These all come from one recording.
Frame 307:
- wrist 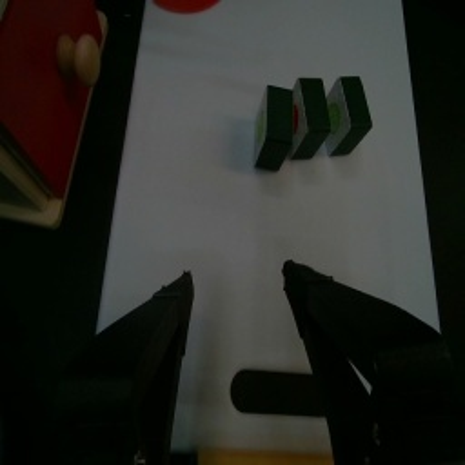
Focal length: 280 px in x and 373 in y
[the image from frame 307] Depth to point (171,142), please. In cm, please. Roughly 22.4 centimetres
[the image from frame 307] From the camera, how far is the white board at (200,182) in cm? Roughly 22.1 centimetres
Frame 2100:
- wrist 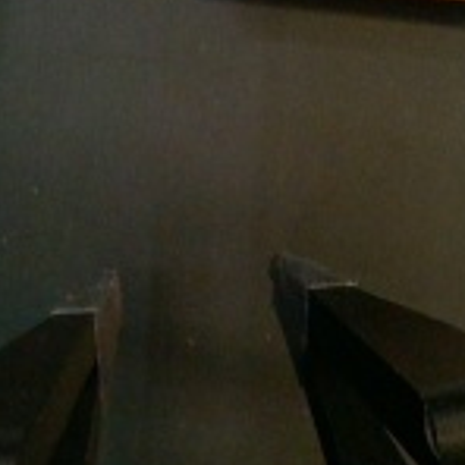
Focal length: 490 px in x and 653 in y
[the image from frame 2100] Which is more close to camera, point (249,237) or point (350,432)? Point (350,432)
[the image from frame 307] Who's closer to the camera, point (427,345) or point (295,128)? Point (427,345)
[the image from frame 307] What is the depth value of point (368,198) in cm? Roughly 24.2 centimetres
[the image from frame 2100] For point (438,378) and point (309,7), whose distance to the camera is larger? Point (309,7)
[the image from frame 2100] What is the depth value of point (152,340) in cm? Roughly 18.5 centimetres
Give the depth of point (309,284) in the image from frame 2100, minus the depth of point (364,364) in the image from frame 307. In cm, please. 4.4 centimetres
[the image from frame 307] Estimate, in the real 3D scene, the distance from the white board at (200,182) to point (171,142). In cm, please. Roughly 3.4 centimetres
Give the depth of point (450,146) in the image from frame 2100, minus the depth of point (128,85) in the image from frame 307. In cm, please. -3.3 centimetres
